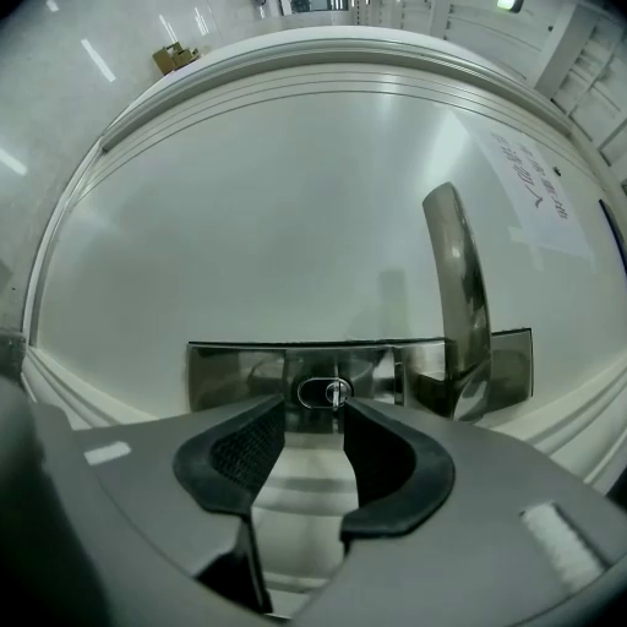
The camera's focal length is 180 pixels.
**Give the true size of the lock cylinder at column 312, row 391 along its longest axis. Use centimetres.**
4.0 centimetres

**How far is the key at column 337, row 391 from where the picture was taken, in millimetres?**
126 millimetres

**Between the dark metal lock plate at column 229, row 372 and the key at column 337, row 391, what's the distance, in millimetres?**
86 millimetres

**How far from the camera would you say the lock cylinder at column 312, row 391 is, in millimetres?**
128 millimetres

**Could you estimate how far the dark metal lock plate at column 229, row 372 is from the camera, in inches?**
5.4 inches

